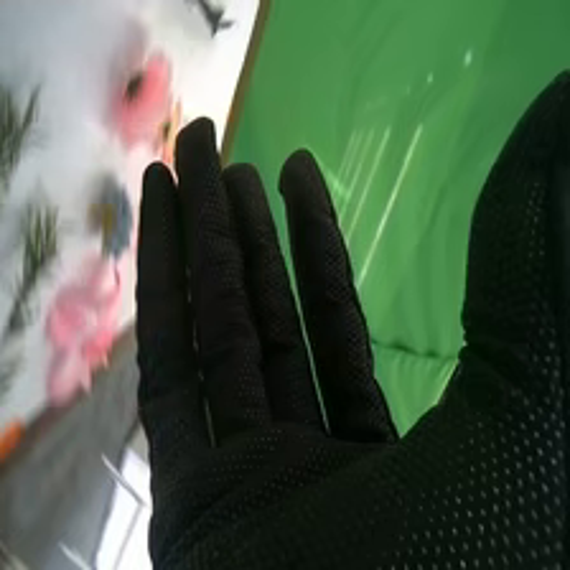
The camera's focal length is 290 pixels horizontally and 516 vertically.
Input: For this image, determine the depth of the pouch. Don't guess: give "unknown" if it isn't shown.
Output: unknown
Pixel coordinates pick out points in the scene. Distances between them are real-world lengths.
Input: How long would a straight line from pixel [44, 100] to pixel [90, 92] be?
Output: 1.1 inches
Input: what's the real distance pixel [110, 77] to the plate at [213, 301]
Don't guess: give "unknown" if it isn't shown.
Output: unknown
Input: What is the true 3D distance from pixel [110, 113] to pixel [54, 227]?
Output: 2.2 inches
Input: Find a green sprig and give the pixel. Don't guess: give "unknown" if it isn't shown.
Output: [36, 243]
